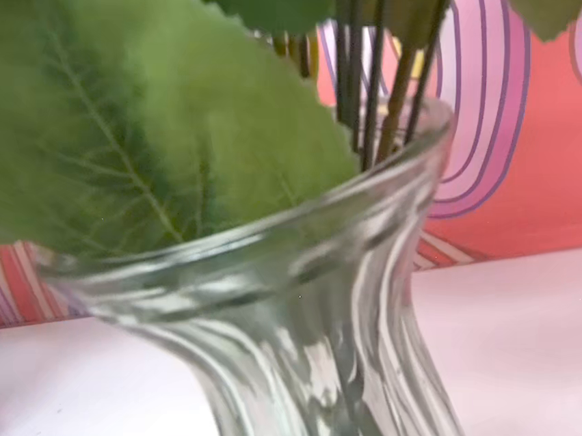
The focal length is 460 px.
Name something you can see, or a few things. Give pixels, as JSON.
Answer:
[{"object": "clear vase", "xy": [347, 413]}]

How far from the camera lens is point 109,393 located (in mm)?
458

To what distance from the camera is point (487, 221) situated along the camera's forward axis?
46.6 centimetres

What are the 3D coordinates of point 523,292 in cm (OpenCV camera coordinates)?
(20.5, 6.2, 38.0)

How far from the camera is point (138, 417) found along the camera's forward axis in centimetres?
40.7

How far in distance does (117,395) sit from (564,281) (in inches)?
16.75

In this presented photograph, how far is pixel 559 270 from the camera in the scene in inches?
15.40

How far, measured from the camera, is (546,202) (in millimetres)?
441

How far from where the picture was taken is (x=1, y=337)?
0.687 metres

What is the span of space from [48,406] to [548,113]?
0.557m

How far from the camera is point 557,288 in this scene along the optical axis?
36.9 centimetres

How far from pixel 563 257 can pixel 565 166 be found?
0.085 metres

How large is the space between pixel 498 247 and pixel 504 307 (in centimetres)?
11.4

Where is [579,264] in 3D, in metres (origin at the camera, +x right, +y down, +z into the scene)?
(0.261, 0.040, 0.387)

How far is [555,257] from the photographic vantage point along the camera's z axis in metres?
0.410
